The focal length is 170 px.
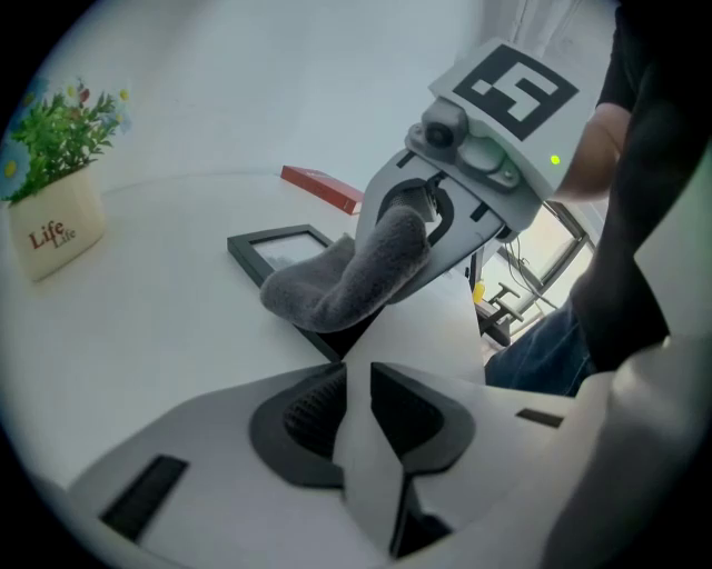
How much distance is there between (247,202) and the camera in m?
0.226

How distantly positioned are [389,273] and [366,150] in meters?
0.872

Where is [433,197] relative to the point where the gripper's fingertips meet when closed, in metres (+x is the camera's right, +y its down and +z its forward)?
(0.052, -0.123, 0.007)

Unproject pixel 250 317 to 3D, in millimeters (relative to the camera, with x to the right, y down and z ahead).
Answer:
(-77, 24, 108)

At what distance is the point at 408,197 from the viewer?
0.403 ft

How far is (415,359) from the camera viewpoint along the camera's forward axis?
0.470ft

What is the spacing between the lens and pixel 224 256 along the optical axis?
134 millimetres

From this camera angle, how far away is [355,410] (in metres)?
0.090

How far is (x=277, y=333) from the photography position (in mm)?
109

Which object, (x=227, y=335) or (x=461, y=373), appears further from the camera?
(x=461, y=373)

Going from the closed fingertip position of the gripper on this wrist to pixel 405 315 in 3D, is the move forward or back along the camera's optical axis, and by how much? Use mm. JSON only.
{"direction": "forward", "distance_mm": 76}

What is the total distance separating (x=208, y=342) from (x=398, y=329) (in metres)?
0.159

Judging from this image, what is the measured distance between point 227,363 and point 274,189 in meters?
0.364

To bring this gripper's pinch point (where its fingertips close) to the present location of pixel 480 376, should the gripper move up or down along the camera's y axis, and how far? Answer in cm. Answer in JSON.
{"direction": "down", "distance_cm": 5.7}

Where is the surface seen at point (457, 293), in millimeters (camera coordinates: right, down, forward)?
(203, 19, 309)

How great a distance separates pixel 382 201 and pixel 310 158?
1.727 ft

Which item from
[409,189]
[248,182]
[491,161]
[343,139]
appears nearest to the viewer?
[491,161]

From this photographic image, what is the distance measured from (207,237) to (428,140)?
219 mm

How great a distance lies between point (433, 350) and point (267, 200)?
1.119 ft

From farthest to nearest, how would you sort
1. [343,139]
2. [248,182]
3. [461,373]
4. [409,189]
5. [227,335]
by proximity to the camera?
[343,139], [248,182], [461,373], [409,189], [227,335]

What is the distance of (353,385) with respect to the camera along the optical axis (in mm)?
104

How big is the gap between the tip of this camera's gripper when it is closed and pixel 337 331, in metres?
0.031

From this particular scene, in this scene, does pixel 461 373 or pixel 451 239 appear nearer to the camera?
pixel 451 239

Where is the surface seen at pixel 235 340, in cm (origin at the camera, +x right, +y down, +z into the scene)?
(-7.9, 3.6, 9.1)

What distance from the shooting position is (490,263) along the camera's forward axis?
65.12 inches

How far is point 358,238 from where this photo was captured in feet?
0.448

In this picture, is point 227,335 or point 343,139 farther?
point 343,139
